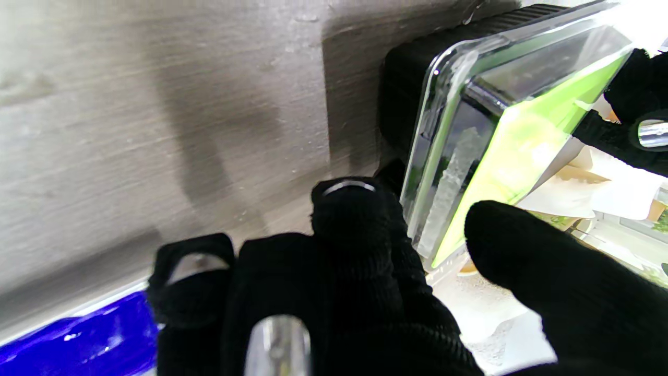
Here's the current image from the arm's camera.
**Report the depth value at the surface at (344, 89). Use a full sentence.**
From where the picture was taken, the surface at (344, 89) is about 13.3 cm away.

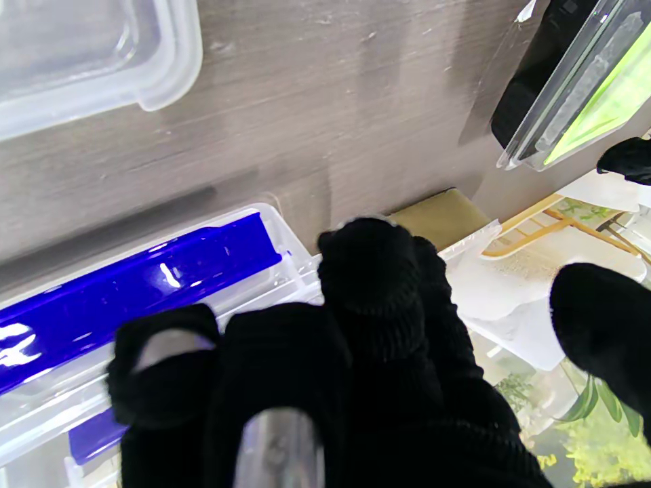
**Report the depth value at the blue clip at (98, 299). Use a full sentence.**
From where the picture was taken, the blue clip at (98, 299) is about 16.4 cm away.

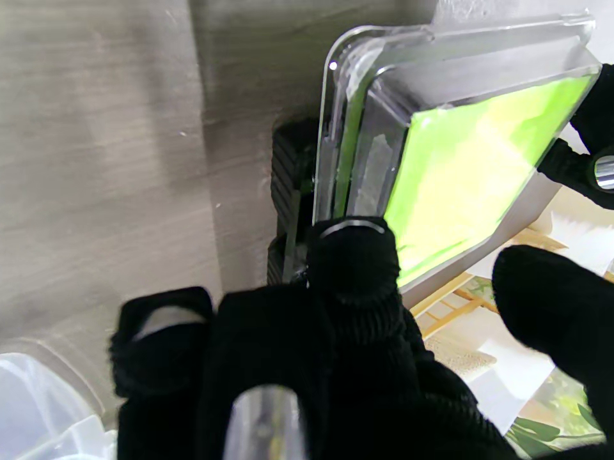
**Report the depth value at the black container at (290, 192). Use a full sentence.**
From where the picture was taken, the black container at (290, 192) is about 16.7 cm away.

